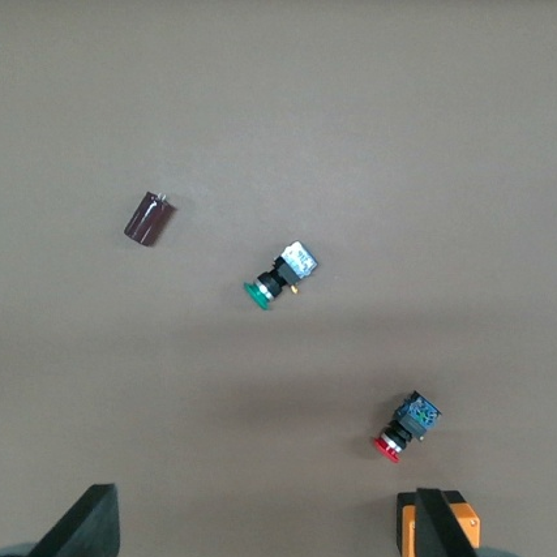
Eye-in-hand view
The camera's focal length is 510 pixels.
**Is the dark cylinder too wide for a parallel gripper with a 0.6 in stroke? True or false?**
True.

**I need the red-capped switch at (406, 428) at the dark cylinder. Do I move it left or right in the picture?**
Left.

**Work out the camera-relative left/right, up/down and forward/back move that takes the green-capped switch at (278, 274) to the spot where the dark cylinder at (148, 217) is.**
Left: 5.3 in, up: 2.3 in and back: 0.6 in.

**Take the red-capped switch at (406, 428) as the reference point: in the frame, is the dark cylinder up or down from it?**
Up.

